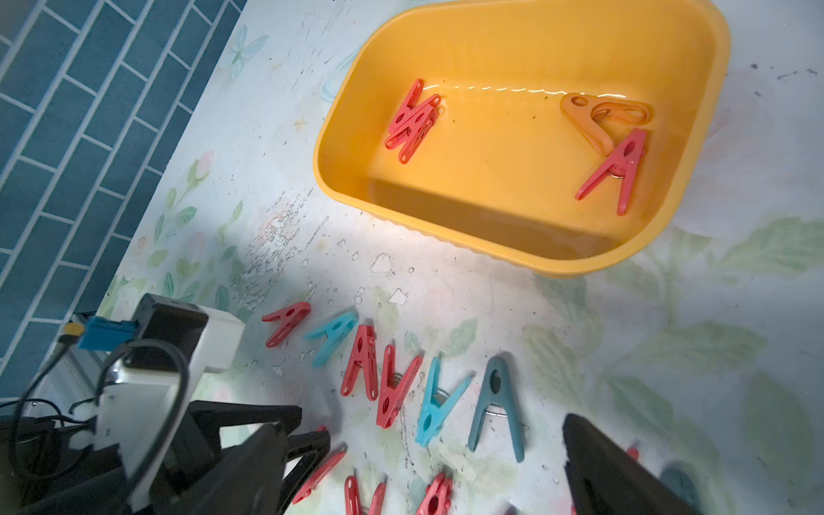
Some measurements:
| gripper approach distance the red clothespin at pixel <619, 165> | 14.4cm |
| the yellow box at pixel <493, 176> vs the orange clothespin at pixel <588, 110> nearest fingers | the yellow box |
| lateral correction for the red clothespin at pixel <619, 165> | right 13.7cm |
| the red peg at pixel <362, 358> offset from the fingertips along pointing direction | 11.8cm |
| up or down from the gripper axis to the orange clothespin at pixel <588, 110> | up |
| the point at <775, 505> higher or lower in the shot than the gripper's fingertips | lower |
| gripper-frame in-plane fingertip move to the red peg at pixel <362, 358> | left 4.5cm, then down 8.1cm |
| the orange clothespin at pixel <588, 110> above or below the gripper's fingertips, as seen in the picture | above |
